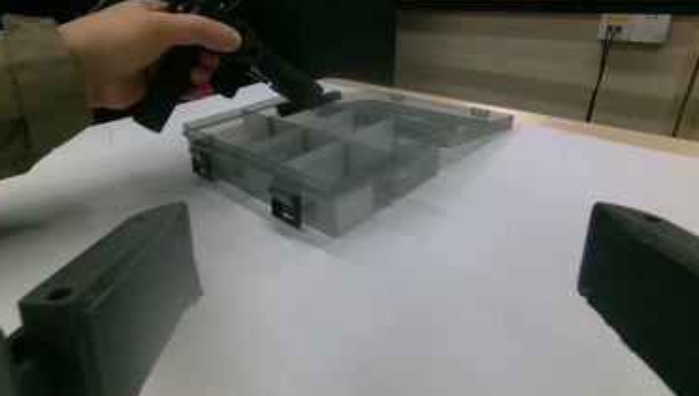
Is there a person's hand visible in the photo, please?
Yes, there is.
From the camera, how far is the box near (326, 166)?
about 309 mm
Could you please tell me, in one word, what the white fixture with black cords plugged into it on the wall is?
Outlet
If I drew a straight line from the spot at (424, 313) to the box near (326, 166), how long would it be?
about 140 mm
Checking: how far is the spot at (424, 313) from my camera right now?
about 210 mm
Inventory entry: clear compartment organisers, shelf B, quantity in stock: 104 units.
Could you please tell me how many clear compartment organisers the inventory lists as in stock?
The inventory lists 104 units in stock.
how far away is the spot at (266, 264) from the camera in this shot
about 253 mm
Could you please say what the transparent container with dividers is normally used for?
Sorting and storing small items
